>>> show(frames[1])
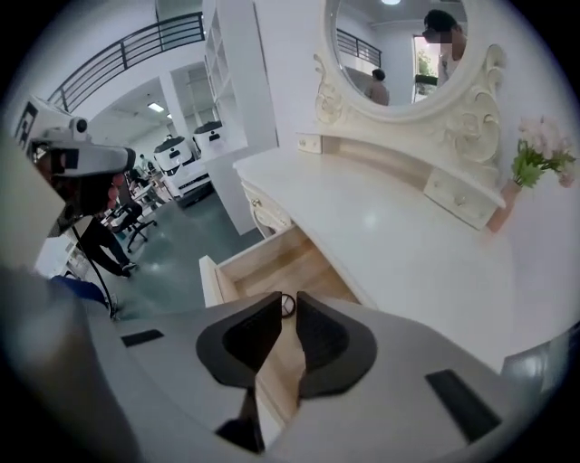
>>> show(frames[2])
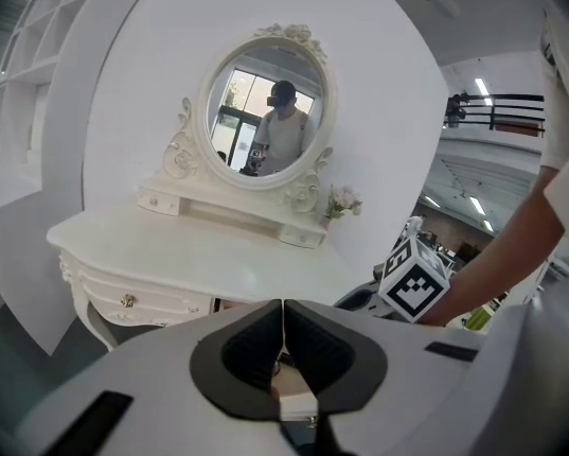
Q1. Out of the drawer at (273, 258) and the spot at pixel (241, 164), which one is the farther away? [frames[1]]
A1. spot at pixel (241, 164)

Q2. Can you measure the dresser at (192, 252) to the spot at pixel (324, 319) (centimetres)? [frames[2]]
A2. 40.4

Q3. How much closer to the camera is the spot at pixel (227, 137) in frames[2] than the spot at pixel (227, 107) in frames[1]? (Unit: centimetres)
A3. 47.8

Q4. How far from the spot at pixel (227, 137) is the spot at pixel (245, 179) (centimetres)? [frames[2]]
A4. 18.5

